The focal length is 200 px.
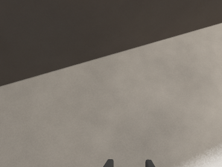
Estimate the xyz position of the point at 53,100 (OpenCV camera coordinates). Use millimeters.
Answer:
(-45, 14, 160)

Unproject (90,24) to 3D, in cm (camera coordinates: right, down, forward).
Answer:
(-2.5, -7.4, 26.2)

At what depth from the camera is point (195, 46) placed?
191 millimetres

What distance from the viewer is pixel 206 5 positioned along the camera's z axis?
1.043ft

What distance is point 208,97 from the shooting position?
16.7 centimetres

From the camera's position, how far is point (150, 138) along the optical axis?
0.15 meters

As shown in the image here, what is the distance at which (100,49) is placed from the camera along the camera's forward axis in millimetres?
317

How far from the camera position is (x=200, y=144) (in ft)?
0.48

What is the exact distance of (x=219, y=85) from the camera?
0.568 feet

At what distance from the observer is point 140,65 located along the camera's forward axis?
0.586 ft

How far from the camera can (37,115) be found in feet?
0.51
